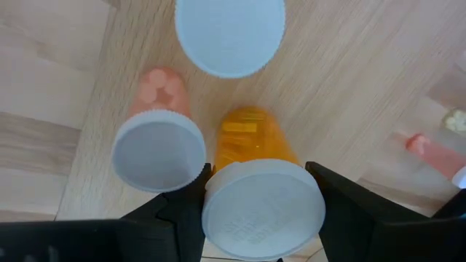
Question: Whether the pink bottle near (158, 124) is to the gripper's right.
Answer: No.

Question: camera image wise should i go up or down to be aiming at the pink bottle near (158, 124)
Answer: Up.

